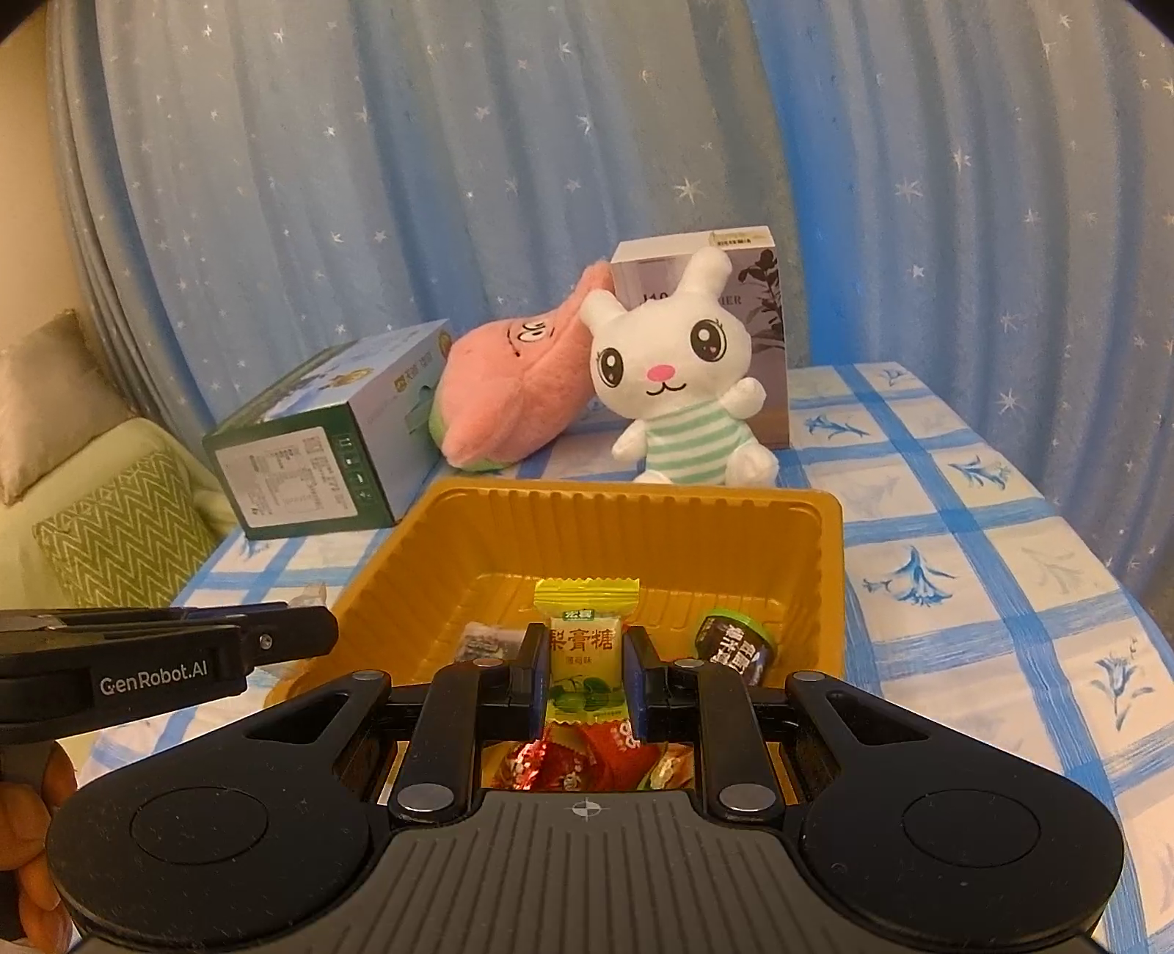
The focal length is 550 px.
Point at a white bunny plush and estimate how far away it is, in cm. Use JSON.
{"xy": [670, 362], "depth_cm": 36.7}
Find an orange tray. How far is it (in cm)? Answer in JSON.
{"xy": [764, 555], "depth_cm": 31.4}
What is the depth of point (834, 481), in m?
0.41
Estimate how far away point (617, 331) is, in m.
0.39
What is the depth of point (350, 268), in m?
0.73
